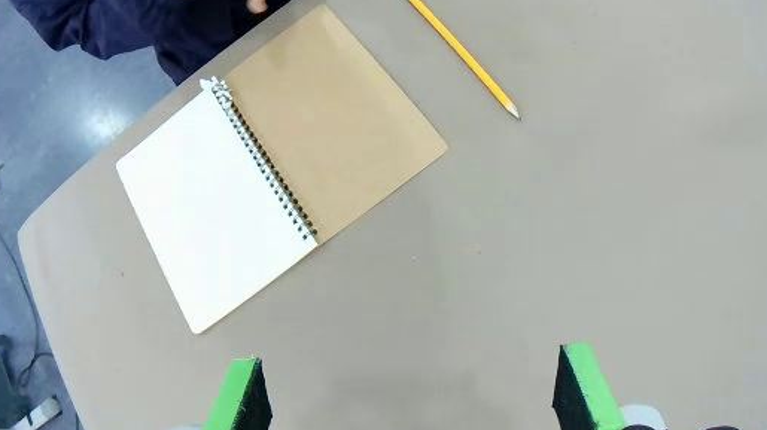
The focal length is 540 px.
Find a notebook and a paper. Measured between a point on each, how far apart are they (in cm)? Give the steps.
Notebook: at (291, 146), depth ≈ 49.1 cm
Paper: at (221, 234), depth ≈ 48.3 cm
Gap in the image plane ≈ 10.3 cm
Depth gap = 49.1 - 48.3 = 0.8 cm
Straight-line distance = √(gap in the image plane² + depth gap²) = √(10.3² + 0.8²) = 10.3 cm
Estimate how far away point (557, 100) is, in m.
0.437
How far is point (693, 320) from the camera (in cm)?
35.8
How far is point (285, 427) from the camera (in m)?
0.421
